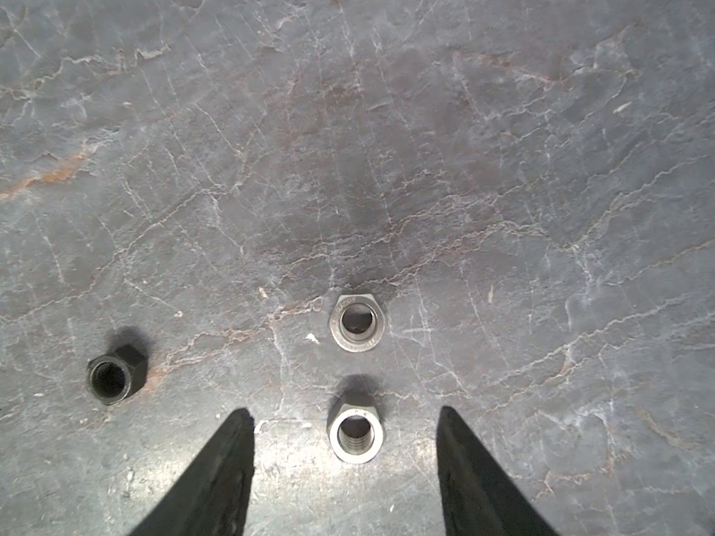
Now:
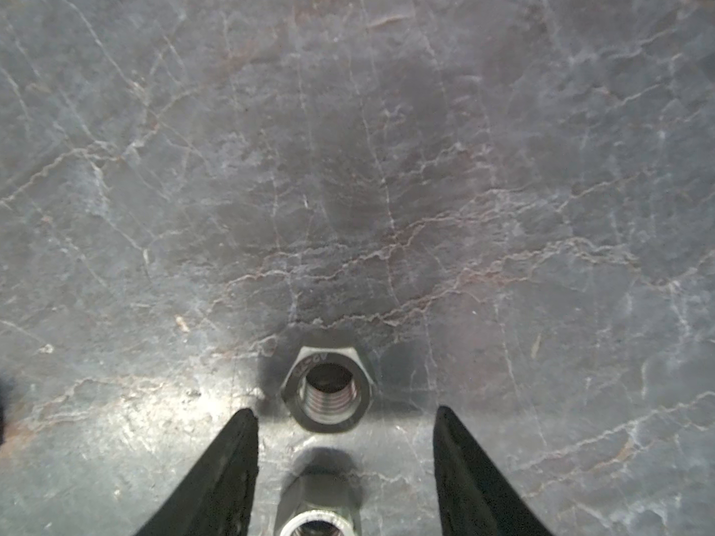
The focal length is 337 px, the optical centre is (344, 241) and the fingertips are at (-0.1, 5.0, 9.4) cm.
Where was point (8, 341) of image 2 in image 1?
[155, 310]
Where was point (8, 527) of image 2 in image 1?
[143, 446]
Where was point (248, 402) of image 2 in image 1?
[304, 344]
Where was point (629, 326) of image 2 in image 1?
[550, 277]
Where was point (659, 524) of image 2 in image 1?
[601, 425]
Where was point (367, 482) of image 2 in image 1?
[387, 400]
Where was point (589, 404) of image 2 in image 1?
[533, 333]
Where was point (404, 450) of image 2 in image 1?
[410, 374]
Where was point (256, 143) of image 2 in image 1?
[307, 178]
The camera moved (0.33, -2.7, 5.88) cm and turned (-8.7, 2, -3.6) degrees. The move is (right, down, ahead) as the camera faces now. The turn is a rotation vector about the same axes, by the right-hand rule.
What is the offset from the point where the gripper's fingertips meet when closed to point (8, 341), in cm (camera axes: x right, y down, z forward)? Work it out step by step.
In image 1: (155, 310)
Lens distortion: small
Corrected for the turn = (155, 310) rotated by (8.7, -2, 3.6) degrees = (140, 246)
Parallax in x = 140 - 8 = 132 px
Pixels from centre = 140 - 344 = -204 px
Depth = (focal length × move right - pixels from centre × move ahead) / parallax = (337 × 0.33 - (-204) × 5.88) / 132 = (111.21 - (-1199.52)) / 132 = 1310.73 / 132 = 9.9 cm
Right of the camera = (x - centre x) × depth / focal length = (8 - 344) × 9.9 / 337 = -9.9 cm
Down from the camera = (y - centre y) × depth / focal length = (341 - 241) × 9.9 / 337 = 2.9 cm
From the fingertips = (right, down, depth) - fingertips = (-9.9, 2.9, 9.9) - (-0.1, 5.0, 9.4) = (-9.8, -2.1, 0.5) cm
Would the fingertips close on that exact spot? no
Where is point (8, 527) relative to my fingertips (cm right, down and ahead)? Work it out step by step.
In image 1: (143, 446)
Lens distortion: small
Corrected for the turn = (143, 446) rotated by (8.7, -2, 3.6) degrees = (132, 373)
Parallax in y = 373 - 527 = -154 px
Pixels from centre = 373 - 241 = 132 px
Depth = (focal length × move down - pixels from centre × move ahead) / parallax = (337 × (-2.7) - 132 × 5.88) / (-154) = (-909.9 - 776.16) / (-154) = -1686.06 / (-154) = 10.9 cm
Right of the camera ≈ -10.9 cm
Down from the camera ≈ 8.7 cm
From the fingertips = (right, down, depth) - fingertips = (-10.9, 8.7, 10.9) - (-0.1, 5.0, 9.4) = (-10.8, 3.7, 1.5) cm
Would the fingertips close on that exact spot? no
